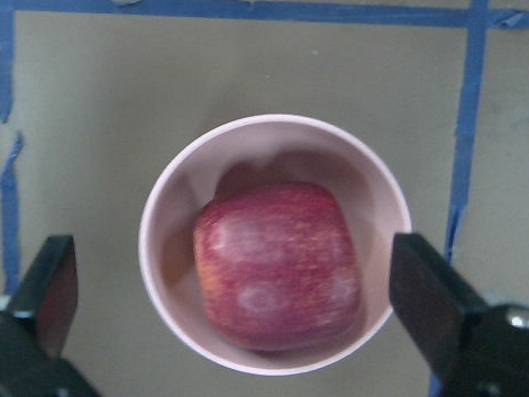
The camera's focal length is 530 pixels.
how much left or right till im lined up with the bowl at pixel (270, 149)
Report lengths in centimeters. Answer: 2.4 right
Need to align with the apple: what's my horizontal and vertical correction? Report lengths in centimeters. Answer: 2.1 right, 3.0 down
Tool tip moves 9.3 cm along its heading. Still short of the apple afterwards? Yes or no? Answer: no
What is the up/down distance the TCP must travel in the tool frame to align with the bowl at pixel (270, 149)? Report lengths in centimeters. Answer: 0.5 up
